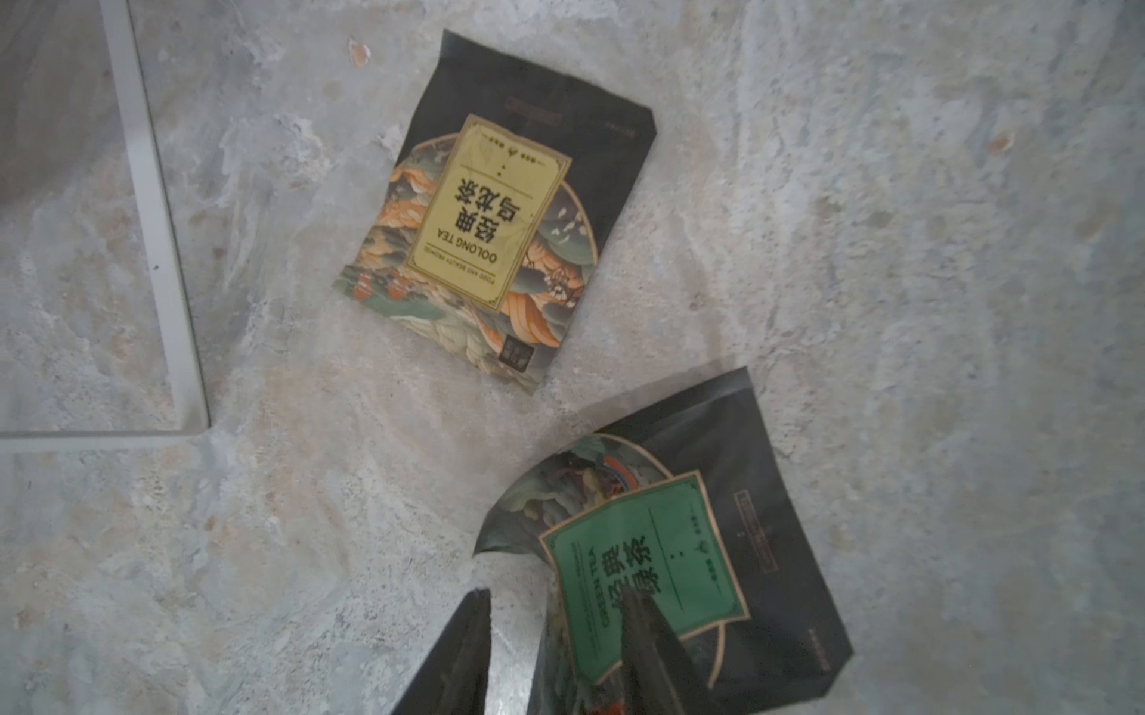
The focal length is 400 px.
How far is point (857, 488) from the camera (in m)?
0.105
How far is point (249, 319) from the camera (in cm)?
14.8
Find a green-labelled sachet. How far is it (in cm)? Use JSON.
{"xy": [656, 557], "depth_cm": 10.9}
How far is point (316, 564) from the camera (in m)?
0.134
